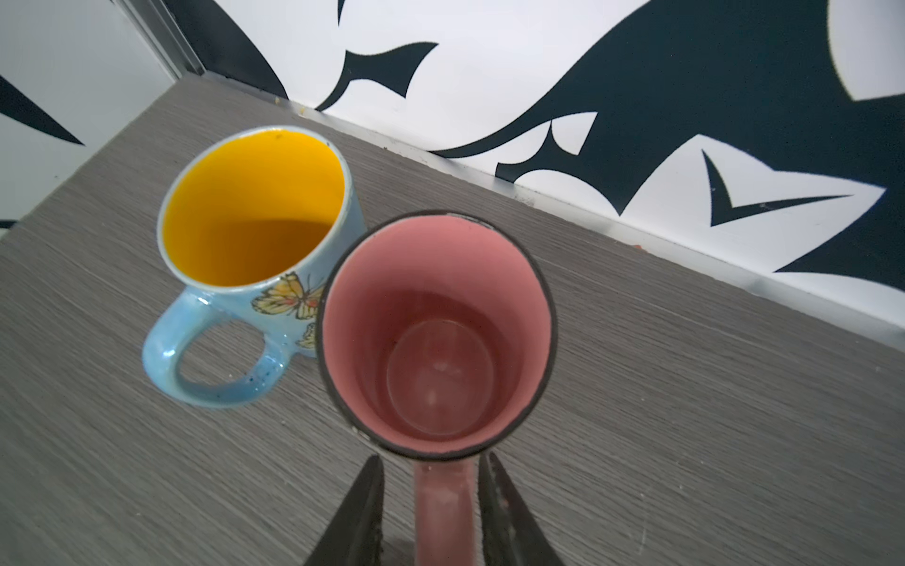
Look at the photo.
If the robot turned its wrist camera as little as possible so that the teal handle seen at (190, 315) just slipped out of view, would it turn left or right?
right
Suppose a fan blew on the teal handle seen at (190, 315) from the side that faces away from the centre of the picture. Which way would it get pushed, left or right?
right
